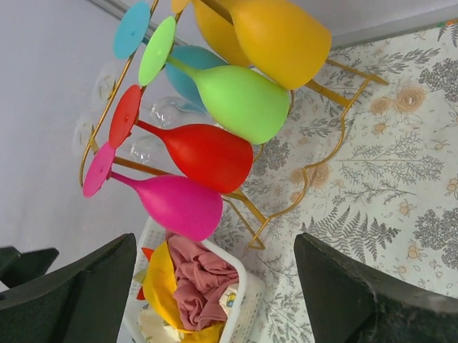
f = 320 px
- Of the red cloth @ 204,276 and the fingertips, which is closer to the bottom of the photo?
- the red cloth @ 204,276
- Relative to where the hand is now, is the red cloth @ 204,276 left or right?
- left
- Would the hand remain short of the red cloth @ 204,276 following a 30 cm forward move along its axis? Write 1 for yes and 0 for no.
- 0
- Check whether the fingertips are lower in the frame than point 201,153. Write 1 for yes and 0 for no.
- 1
